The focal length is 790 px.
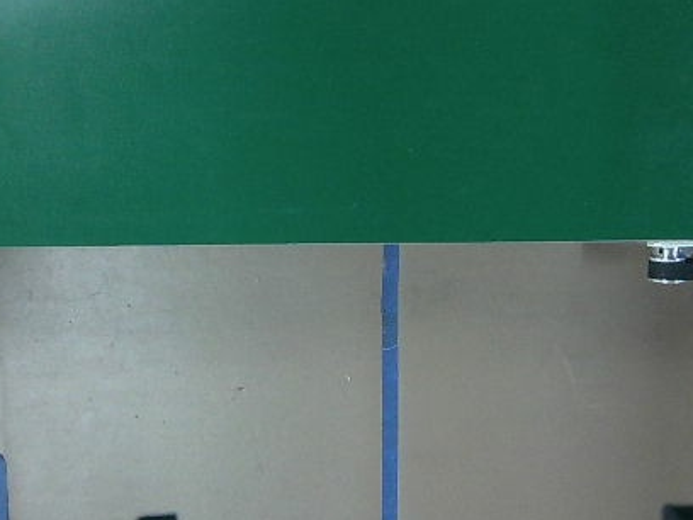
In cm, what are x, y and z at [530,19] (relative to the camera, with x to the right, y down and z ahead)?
(9.2, -12.1, 39.3)

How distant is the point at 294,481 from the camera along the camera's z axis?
1.656 feet

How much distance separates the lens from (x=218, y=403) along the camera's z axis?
0.497 meters

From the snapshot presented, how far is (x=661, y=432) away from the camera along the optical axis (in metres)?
0.500

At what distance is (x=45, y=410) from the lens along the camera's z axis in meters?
0.498

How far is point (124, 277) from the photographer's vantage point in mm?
485

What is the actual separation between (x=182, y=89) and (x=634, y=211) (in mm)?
240

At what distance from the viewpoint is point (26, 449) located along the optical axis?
50.1 centimetres

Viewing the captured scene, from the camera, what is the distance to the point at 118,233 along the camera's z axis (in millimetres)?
409

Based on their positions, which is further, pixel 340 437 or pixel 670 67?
pixel 340 437

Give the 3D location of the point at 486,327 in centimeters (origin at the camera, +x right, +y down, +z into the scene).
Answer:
(8.7, 4.2, 49.0)

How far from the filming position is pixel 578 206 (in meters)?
0.405

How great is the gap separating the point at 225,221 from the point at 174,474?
0.189 meters

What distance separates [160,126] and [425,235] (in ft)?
0.480

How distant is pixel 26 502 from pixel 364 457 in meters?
0.216

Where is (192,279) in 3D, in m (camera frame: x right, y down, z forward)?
(-0.094, 0.012, 0.485)

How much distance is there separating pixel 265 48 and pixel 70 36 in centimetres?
9.8

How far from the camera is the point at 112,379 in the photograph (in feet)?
1.624

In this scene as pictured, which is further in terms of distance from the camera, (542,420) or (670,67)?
(542,420)

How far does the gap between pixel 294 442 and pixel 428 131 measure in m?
0.219

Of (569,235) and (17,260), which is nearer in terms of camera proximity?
(569,235)
